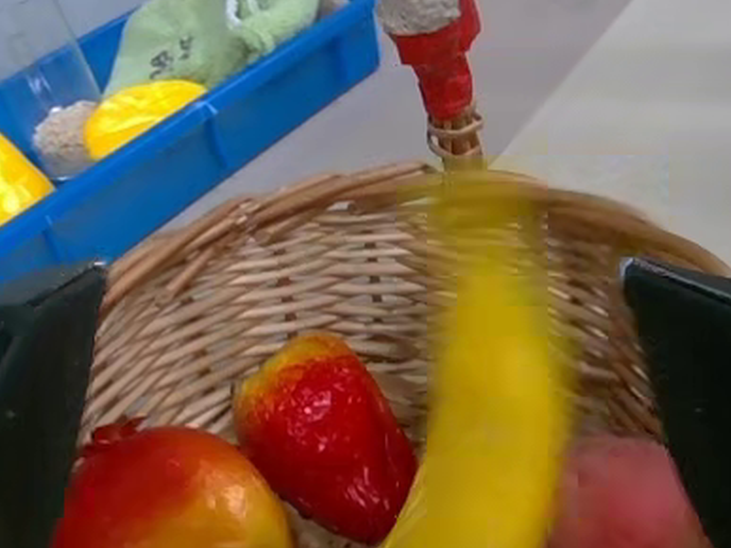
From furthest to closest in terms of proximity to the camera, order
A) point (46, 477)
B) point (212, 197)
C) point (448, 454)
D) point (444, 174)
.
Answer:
point (212, 197), point (444, 174), point (448, 454), point (46, 477)

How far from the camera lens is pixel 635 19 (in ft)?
1.76

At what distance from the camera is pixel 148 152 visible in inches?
16.39

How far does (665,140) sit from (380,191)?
0.775 feet

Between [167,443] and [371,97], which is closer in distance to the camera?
[167,443]

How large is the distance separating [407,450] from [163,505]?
0.09m

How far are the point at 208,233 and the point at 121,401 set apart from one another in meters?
0.06

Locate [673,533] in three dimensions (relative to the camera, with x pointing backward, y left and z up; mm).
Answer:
(-164, -65, -55)

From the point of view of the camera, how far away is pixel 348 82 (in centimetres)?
54.7

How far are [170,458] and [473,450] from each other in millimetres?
81

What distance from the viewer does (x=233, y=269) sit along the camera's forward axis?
0.24 m

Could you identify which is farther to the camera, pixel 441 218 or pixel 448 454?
pixel 441 218

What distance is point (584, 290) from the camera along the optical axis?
218mm

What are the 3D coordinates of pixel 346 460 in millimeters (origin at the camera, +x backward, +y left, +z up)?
(-231, 6, -57)

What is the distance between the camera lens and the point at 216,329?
24.9 cm

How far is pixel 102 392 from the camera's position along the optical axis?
227 millimetres

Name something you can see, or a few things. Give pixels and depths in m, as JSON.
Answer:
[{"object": "red-and-yellow apple", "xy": [169, 543], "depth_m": 0.186}, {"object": "small red fruit", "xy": [329, 433], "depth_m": 0.231}]

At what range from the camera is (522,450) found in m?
0.18
